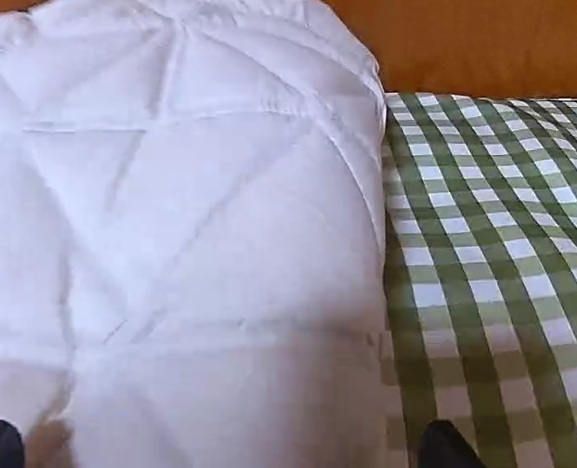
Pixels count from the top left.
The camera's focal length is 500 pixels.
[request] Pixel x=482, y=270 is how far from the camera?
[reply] 223 mm
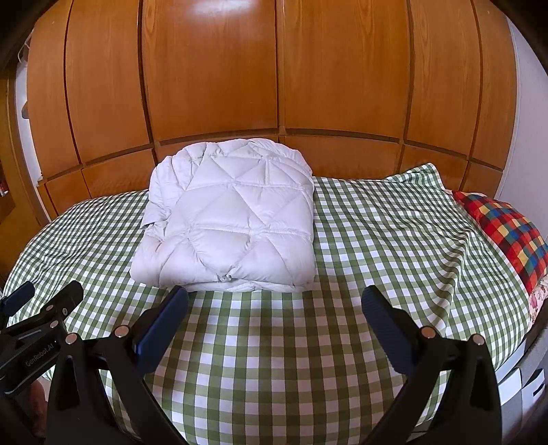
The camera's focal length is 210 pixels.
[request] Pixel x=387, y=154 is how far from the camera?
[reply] 581 mm
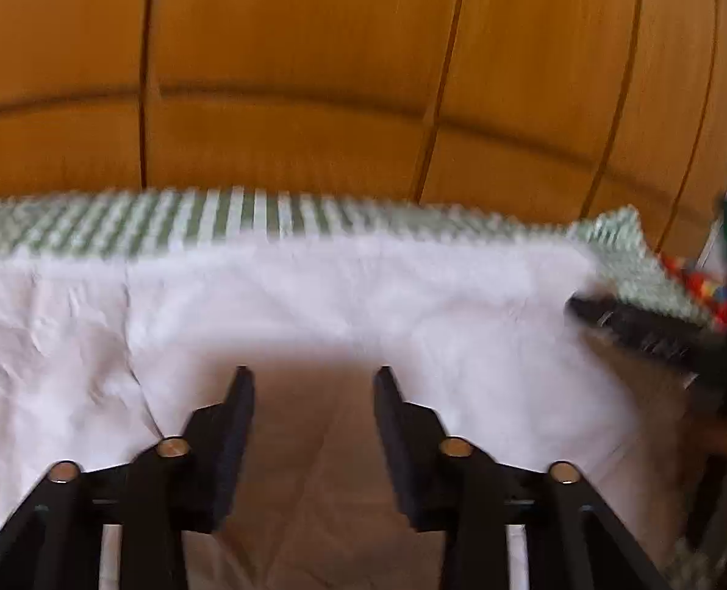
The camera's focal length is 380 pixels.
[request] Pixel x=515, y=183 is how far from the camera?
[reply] 579 mm
